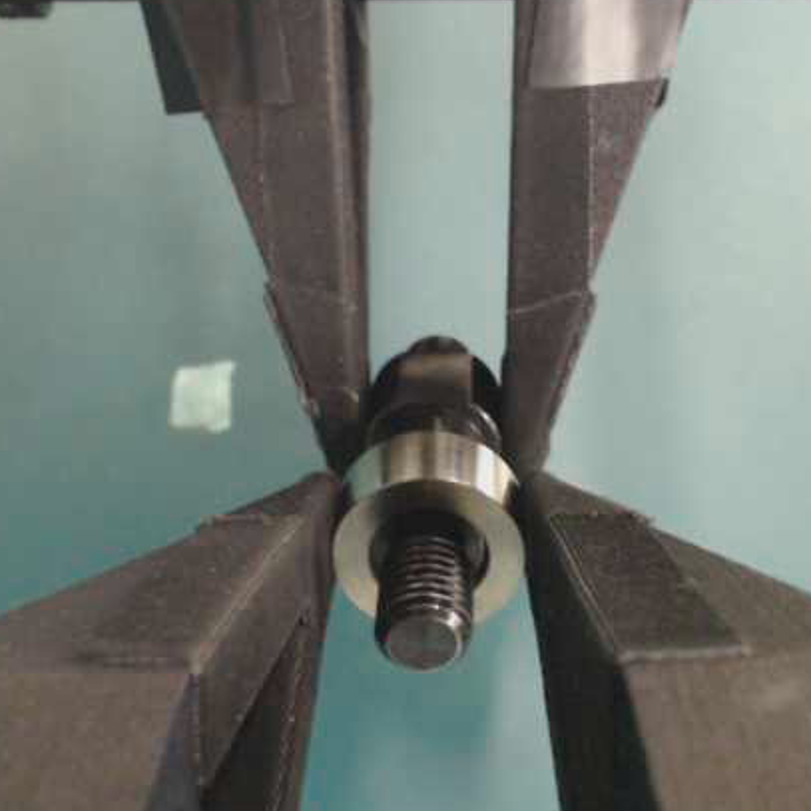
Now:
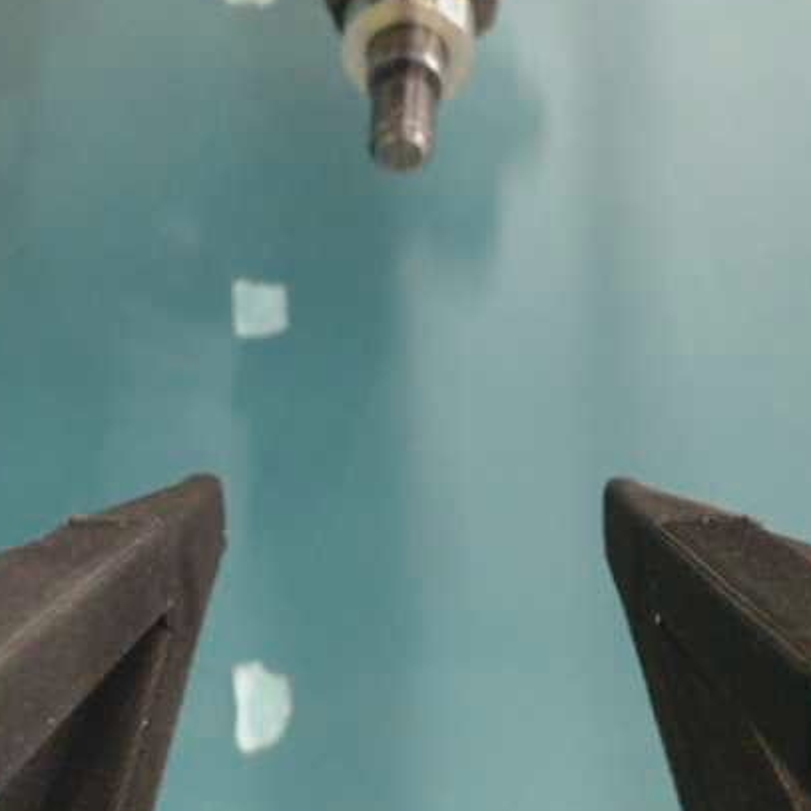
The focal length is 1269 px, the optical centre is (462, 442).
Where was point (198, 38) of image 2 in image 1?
[124, 467]
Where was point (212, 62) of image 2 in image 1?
[139, 499]
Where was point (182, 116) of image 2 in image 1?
[90, 567]
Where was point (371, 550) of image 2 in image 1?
out of view
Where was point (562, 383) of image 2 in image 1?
out of view
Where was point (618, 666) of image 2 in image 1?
out of view
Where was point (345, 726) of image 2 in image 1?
out of view
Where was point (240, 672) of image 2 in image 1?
out of view
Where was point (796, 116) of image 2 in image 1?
out of view
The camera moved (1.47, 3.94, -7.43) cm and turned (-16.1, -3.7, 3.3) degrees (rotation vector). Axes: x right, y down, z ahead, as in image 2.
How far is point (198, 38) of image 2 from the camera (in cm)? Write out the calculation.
Match in image 1: (124, 467)
Lens distortion: small
Corrected for the turn = (124, 467) rotated by (16.1, 3.7, -3.3) degrees = (193, 123)
Parallax in y = 123 - 38 = 85 px
Pixels from centre = 123 - 442 = -319 px
Depth = (focal length * move down - pixels from centre * move ahead) / parallax = (1269 * 3.94 - (-319) * (-7.43)) / 85 = (4999.86 - 2370.17) / 85 = 2629.69 / 85 = 30.9 cm
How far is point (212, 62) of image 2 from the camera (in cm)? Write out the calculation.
Match in image 1: (139, 499)
Lens distortion: small
Corrected for the turn = (139, 499) rotated by (16.1, 3.7, -3.3) degrees = (212, 155)
Parallax in y = 155 - 62 = 93 px
Pixels from centre = 155 - 442 = -287 px
Depth = (focal length * move down - pixels from centre * move ahead) / parallax = (1269 * 3.94 - (-287) * (-7.43)) / 93 = (4999.86 - 2132.41) / 93 = 2867.45 / 93 = 30.8 cm
